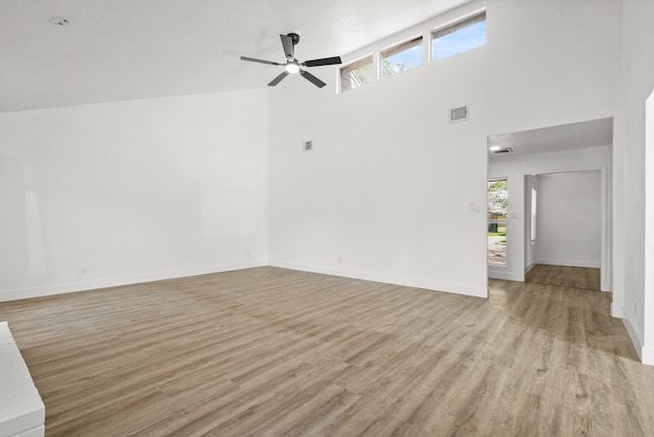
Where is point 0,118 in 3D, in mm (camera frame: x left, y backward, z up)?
(4660, -4560, 1427)

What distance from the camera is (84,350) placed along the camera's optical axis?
2.85 m

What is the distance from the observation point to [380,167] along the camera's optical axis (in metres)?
5.97

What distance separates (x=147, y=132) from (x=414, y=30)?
17.0 feet

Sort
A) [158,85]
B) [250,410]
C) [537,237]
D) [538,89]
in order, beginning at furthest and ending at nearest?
[537,237] > [158,85] > [538,89] > [250,410]

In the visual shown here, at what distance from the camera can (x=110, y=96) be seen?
5135mm

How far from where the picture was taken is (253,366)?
2.53m

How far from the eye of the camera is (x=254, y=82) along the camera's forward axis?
7149mm

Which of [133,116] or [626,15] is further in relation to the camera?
[133,116]

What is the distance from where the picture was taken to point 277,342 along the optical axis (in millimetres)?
3033

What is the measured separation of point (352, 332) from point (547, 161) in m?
5.08

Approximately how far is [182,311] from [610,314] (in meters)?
5.33

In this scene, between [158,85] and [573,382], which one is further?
[158,85]

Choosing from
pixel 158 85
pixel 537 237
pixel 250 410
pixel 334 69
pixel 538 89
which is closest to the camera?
pixel 250 410

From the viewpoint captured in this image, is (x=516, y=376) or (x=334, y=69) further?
(x=334, y=69)

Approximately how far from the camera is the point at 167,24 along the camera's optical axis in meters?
3.48

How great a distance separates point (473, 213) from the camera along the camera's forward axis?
489cm

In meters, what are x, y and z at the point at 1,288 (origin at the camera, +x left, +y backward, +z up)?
(4.61, -4.53, -0.99)

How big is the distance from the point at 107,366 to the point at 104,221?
3.74 m

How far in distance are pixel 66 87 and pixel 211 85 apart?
105 inches

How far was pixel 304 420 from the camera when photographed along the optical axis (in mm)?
1849

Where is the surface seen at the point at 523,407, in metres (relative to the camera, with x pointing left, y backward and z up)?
(-1.22, -1.98, -1.17)

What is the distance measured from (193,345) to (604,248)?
634 centimetres
